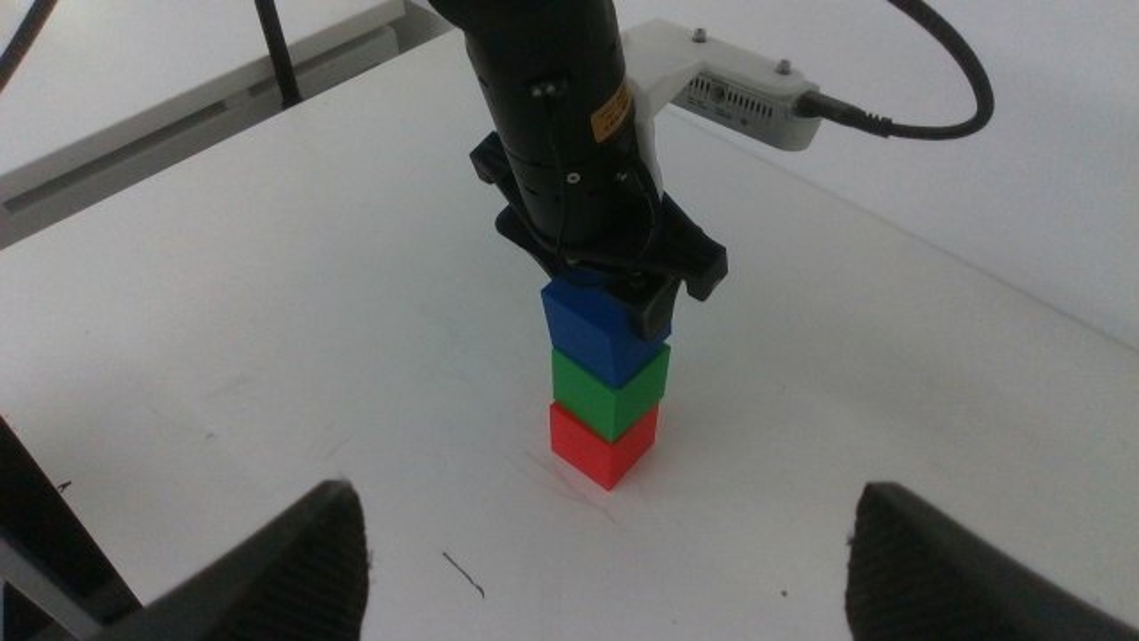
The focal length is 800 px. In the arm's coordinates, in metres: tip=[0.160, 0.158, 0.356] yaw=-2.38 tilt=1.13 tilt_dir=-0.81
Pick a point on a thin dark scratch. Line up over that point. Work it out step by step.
Thin dark scratch: pixel (465, 574)
Where the gripper would land: below the image
Gap right in the image ≈ -0.066 m
Gap up in the image ≈ 0.167 m
Image right, in the arm's axes = (cos(yaw), sin(yaw)) = (cos(-2.38), sin(-2.38)) = (-0.724, -0.690)
Image up, in the arm's axes = (-sin(yaw), cos(yaw)) = (0.690, -0.724)
Move = gap right × image right + gap up × image up = -0.066 × (-0.724, -0.690) + 0.167 × (0.690, -0.724) = (0.163, -0.075) m
New position = tip + move = (0.160, 0.158) + (0.163, -0.075) = (0.323, 0.083) m
Length of the move = √(0.163² + (-0.075)²) = 0.179 m
Lined up before the move (within 0.02 m)? 0.179 ≥ 0.02, so no
